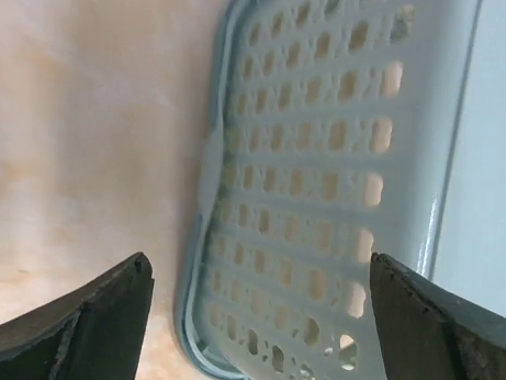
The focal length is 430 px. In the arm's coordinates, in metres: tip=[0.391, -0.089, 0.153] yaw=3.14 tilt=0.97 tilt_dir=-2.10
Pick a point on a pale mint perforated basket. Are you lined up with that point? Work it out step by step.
Pale mint perforated basket: pixel (339, 73)
Where the gripper would land if it went straight down: (132, 230)
Gap right in the picture ≈ 0.062 m
Gap up in the picture ≈ 0.079 m
Picture right, in the arm's axes = (cos(yaw), sin(yaw)) = (cos(3.14), sin(3.14)) = (-1.000, 0.002)
Picture up, in the arm's axes = (-sin(yaw), cos(yaw)) = (-0.002, -1.000)
Move = gap right × picture right + gap up × picture up = 0.062 × (-1.000, 0.002) + 0.079 × (-0.002, -1.000) = (-0.062, -0.079) m
New position = tip + move = (0.391, -0.089) + (-0.062, -0.079) = (0.329, -0.168) m
Distance to move = √((-0.062)² + (-0.079)²) = 0.100 m
Lined up (within 0.02 m)? 0.100 ≥ 0.02, so no
